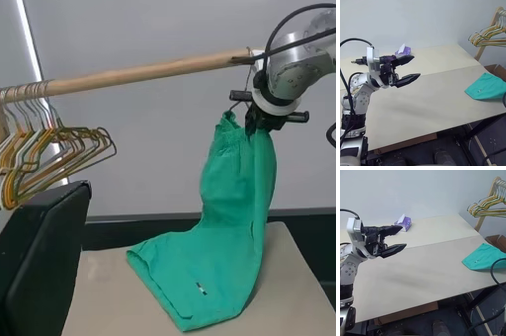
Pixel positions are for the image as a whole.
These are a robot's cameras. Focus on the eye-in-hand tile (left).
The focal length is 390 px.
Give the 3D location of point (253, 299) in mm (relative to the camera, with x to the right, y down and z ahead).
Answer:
(110, 170, 490)

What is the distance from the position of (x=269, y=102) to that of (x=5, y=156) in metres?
0.45

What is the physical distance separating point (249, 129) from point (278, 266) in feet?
0.67

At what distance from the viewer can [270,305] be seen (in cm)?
47.3

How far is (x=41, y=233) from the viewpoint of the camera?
7.3 cm

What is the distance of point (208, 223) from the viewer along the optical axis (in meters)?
0.71

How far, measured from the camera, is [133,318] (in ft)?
1.64

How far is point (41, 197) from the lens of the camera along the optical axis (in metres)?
0.09

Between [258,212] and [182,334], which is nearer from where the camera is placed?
[182,334]

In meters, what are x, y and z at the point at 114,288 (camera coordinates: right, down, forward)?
(-0.079, 0.181, 0.581)

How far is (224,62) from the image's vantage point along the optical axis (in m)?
0.61

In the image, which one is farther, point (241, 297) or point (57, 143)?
point (57, 143)

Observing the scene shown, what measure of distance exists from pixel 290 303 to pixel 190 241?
232 mm

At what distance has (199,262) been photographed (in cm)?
60.2

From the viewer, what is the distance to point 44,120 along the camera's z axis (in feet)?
2.39

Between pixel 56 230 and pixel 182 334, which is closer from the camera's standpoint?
pixel 56 230

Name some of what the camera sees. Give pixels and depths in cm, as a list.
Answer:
- teal shorts (223, 233): 66.9 cm
- wooden rail (154, 72): 66.6 cm

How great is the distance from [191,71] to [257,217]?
10.24 inches
